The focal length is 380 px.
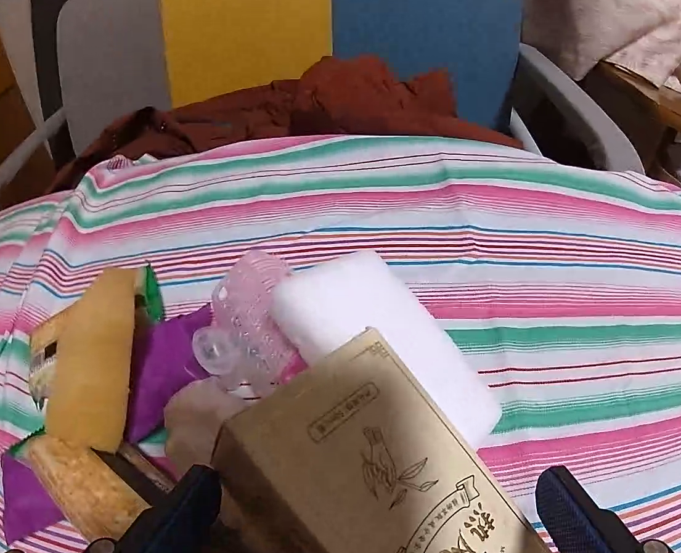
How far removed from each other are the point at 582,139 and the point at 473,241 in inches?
13.63

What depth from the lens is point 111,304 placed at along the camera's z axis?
134 mm

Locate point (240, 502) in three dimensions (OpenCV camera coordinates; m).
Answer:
(-0.029, 0.060, 0.089)

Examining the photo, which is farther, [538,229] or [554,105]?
[554,105]

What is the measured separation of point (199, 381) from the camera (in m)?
0.151

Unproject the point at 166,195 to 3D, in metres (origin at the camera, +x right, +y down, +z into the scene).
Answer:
(-0.145, -0.073, 0.291)

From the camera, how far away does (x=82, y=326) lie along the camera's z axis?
130 mm

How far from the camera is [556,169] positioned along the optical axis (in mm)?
263

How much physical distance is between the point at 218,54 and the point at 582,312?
0.827 metres

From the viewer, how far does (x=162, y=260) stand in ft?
0.790

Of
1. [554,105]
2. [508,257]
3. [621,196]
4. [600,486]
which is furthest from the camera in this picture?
[554,105]

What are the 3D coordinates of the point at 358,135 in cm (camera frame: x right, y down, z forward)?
(1.3, -11.9, 30.3)

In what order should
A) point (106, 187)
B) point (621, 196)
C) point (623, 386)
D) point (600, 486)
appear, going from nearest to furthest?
point (600, 486) < point (623, 386) < point (621, 196) < point (106, 187)

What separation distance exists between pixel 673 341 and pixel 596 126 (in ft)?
1.158

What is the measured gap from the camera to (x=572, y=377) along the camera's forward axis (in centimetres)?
16.3

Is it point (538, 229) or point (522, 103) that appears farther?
point (522, 103)

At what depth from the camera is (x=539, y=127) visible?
0.681 m

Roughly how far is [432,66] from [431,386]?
738 millimetres

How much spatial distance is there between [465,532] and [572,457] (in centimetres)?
9.7

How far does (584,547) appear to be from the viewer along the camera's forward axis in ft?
0.192

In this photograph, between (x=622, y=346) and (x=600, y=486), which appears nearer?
(x=600, y=486)

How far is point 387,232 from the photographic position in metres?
0.237

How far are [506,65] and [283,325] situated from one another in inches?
30.11
